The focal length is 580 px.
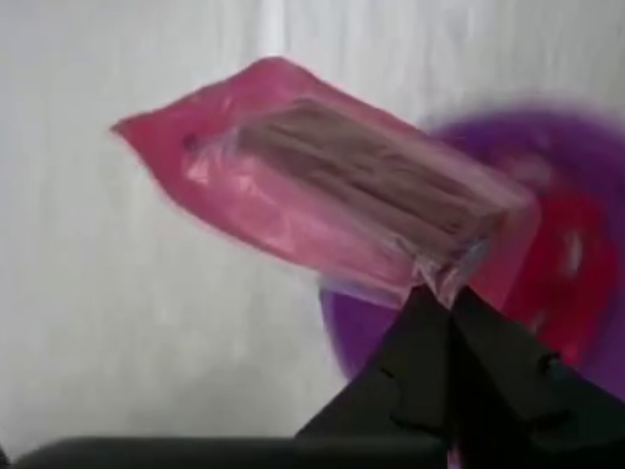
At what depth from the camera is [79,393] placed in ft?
1.27

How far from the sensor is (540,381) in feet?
0.22

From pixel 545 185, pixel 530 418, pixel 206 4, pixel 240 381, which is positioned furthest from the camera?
pixel 240 381

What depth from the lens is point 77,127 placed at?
35.4 cm

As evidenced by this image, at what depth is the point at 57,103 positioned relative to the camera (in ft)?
1.16

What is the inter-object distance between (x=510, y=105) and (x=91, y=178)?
0.25 meters

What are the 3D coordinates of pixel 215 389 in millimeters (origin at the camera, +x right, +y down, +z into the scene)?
(-58, 96, 368)

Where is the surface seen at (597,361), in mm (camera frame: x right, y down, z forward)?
(128, 57, 245)

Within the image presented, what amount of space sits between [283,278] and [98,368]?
13.4 cm

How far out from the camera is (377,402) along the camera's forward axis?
0.06 meters

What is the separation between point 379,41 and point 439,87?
0.04 metres

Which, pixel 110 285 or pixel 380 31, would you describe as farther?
pixel 110 285

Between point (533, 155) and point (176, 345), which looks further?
point (176, 345)

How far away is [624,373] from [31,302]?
0.34 m

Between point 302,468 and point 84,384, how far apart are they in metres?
0.39

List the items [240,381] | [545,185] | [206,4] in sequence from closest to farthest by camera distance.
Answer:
1. [545,185]
2. [206,4]
3. [240,381]

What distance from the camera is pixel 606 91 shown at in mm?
291

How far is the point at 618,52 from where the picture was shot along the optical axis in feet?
0.94

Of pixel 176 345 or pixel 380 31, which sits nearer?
pixel 380 31

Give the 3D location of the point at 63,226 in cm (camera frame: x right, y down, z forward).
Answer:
(-14.8, -0.5, 36.7)

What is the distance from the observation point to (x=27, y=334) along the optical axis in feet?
1.26

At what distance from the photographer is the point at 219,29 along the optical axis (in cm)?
32.7

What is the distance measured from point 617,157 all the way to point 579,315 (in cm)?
8.2
